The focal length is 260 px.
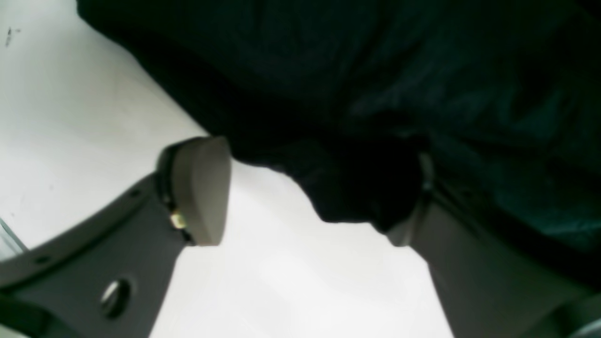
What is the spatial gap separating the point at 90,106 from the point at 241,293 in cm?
14.0

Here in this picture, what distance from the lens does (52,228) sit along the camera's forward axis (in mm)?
156

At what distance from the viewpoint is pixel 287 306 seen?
0.14 m

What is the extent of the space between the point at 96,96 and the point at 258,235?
0.414ft

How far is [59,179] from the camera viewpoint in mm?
154

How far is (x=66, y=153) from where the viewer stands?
150 mm

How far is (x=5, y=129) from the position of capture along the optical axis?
0.506 feet

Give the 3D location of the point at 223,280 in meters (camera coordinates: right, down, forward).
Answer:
(-0.042, 0.060, 0.140)

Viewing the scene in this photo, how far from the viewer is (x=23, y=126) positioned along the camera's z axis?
6.03 inches

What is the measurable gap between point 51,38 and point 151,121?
0.278 feet

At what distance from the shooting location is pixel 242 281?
139 mm

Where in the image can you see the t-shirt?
[357, 187]

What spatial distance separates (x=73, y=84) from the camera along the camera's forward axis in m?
0.15

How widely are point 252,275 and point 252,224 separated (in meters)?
0.03

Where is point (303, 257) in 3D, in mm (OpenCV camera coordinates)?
(1, 46, 136)
